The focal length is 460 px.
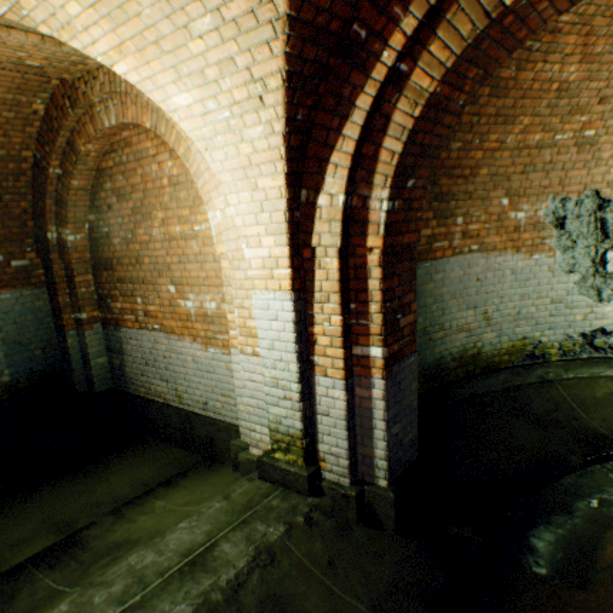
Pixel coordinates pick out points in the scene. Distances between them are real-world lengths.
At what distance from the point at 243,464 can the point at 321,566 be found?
154 cm

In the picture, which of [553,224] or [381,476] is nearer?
[381,476]

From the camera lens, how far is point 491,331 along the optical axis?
21.0ft

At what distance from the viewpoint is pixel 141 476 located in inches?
215

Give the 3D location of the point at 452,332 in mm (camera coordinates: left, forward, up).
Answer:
(-1878, 6058, -363)

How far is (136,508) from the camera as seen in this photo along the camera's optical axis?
4577 mm

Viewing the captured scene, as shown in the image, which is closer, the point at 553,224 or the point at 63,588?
the point at 63,588

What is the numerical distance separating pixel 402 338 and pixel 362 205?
1.21m

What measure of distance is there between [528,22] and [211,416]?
4.92 m

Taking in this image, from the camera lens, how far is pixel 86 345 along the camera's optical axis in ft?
22.4

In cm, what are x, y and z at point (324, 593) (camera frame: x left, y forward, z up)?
(-13, 326, -214)

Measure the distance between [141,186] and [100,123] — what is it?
82 centimetres

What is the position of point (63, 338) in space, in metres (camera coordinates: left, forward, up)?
(3.83, 6.91, -0.51)

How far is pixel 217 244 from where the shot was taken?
4.66 m

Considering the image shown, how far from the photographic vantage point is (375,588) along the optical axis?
11.1ft

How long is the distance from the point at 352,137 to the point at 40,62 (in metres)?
3.57

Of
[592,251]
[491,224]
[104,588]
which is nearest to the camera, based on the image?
[104,588]

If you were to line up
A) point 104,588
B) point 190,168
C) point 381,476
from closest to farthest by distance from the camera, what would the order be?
point 104,588 → point 381,476 → point 190,168

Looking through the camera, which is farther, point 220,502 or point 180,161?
point 180,161

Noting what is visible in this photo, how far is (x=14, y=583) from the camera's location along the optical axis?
3.57 m

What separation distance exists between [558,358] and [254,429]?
468 cm

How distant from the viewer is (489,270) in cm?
622

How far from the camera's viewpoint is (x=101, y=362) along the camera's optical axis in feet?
22.9
